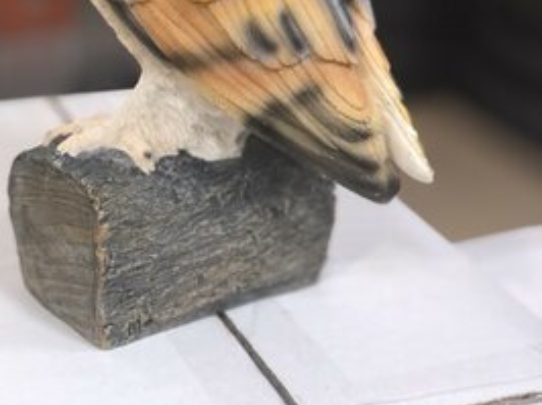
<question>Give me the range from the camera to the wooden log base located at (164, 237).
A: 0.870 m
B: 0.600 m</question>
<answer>A</answer>
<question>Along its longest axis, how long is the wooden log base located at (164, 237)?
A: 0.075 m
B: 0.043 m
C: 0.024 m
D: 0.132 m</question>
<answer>D</answer>
